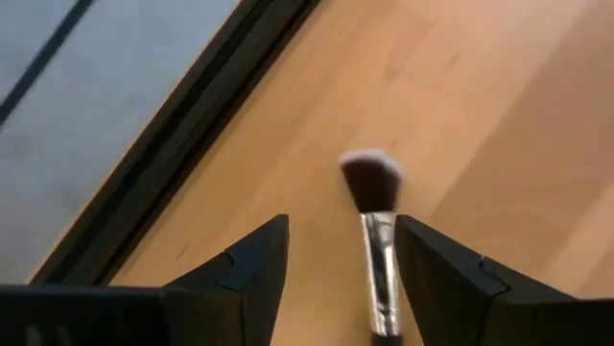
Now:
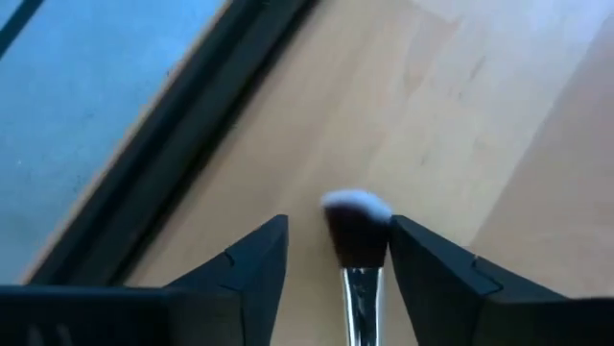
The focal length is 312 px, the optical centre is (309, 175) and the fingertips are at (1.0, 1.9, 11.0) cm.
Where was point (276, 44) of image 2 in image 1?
[280, 35]
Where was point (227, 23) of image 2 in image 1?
[239, 15]
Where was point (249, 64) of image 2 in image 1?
[256, 52]
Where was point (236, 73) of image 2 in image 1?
[244, 59]
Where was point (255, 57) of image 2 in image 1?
[261, 46]
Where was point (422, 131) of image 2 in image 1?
[400, 114]
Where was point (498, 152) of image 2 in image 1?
[466, 134]
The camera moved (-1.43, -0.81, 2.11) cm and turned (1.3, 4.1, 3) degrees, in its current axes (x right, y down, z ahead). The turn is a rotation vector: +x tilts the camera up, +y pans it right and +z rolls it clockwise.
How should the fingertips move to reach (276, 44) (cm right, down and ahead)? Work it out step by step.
In image 1: (280, 35)
Lens distortion: small
With the camera's turn undone = (280, 35) rotated by (-1.3, -4.1, -3) degrees = (251, 44)
Shift in x = 251 - 276 = -25 px
Pixels from centre = 251 - 309 = -58 px
Depth = (focal length · move right - pixels from centre · move ahead) / shift = (312 · (-1.43) - (-58) · 2.11) / (-25) = (-446.16 - (-122.38)) / (-25) = -323.78 / (-25) = 13.0 cm
Right of the camera = (x - centre x) · depth / focal length = (276 - 309) · 13.0 / 312 = -1.4 cm
Down from the camera = (y - centre y) · depth / focal length = (44 - 175) · 13.0 / 312 = -5.5 cm
Offset = (right, down, depth) - fingertips = (-1.4, -5.5, 13.0) - (1.0, 1.9, 11.0) = (-2.4, -7.4, 2.0) cm
Between the fingers? no
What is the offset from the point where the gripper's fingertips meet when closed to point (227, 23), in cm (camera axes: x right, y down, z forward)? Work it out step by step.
In image 1: (239, 15)
Lens distortion: small
With the camera's turn undone = (239, 15) rotated by (-1.3, -4.1, -3) degrees = (208, 25)
Shift in x = 208 - 227 = -19 px
Pixels from centre = 208 - 309 = -101 px
Depth = (focal length · move right - pixels from centre · move ahead) / shift = (312 · (-1.43) - (-101) · 2.11) / (-19) = (-446.16 - (-213.11)) / (-19) = -233.05 / (-19) = 12.3 cm
Right of the camera = (x - centre x) · depth / focal length = (227 - 309) · 12.3 / 312 = -3.2 cm
Down from the camera = (y - centre y) · depth / focal length = (23 - 175) · 12.3 / 312 = -6.0 cm
Offset = (right, down, depth) - fingertips = (-3.2, -6.0, 12.3) - (1.0, 1.9, 11.0) = (-4.2, -7.9, 1.3) cm
Between the fingers? no
